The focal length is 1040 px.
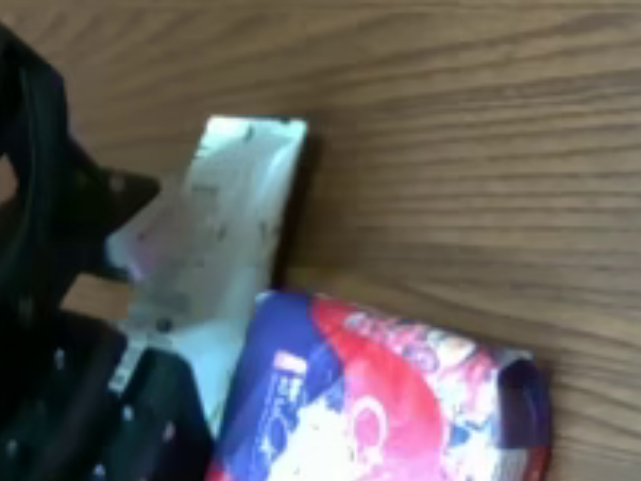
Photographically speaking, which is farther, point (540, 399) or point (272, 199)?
point (272, 199)

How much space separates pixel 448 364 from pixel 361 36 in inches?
7.11

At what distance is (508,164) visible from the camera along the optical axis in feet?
1.403

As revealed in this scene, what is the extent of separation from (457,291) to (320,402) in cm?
8.0

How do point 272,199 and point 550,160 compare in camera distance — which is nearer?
point 550,160

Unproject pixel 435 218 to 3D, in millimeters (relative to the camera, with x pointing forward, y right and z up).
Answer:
(447, 51, 10)

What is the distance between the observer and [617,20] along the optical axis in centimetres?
40.5

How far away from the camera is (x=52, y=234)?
380 millimetres

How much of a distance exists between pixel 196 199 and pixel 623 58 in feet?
0.683

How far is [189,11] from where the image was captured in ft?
1.818

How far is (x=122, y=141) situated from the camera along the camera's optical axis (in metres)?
0.571

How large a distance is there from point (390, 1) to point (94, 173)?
0.514 feet

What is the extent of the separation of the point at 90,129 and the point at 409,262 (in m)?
0.218

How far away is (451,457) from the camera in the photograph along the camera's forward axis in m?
0.361

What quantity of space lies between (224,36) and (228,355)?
169 mm

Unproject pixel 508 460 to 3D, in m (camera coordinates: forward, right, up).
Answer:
(0.362, 0.067, -0.078)

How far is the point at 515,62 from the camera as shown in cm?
43.2

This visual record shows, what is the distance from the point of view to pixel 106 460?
14.90 inches

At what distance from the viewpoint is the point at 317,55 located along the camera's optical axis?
0.499 m

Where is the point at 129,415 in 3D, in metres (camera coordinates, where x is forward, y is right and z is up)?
(0.383, -0.063, -0.061)
